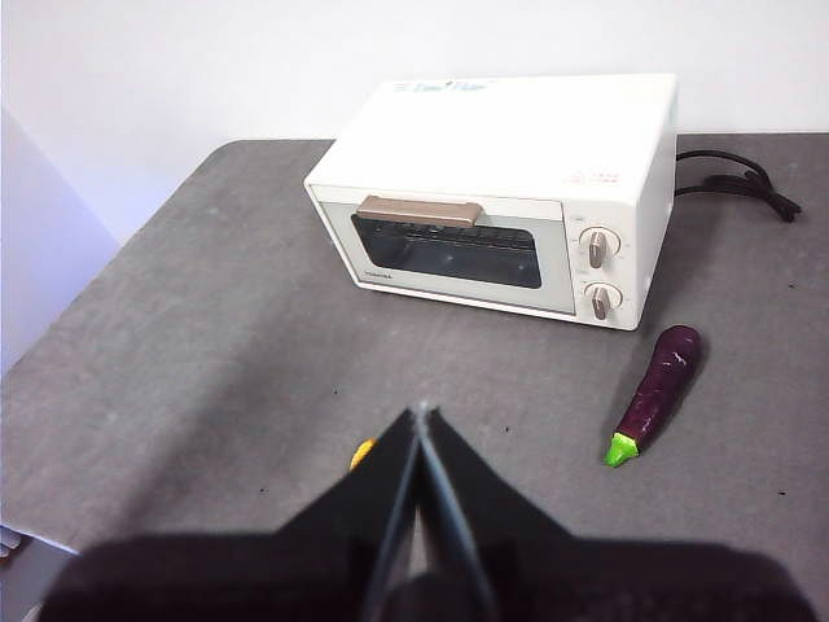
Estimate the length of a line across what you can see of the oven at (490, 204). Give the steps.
Real size ≈ 26.8 cm
Edges: (490, 79), (490, 309)
Apparent size = 309 - 79 = 230 px
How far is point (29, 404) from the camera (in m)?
0.815
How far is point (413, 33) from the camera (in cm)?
87.7
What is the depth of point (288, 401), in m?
0.710
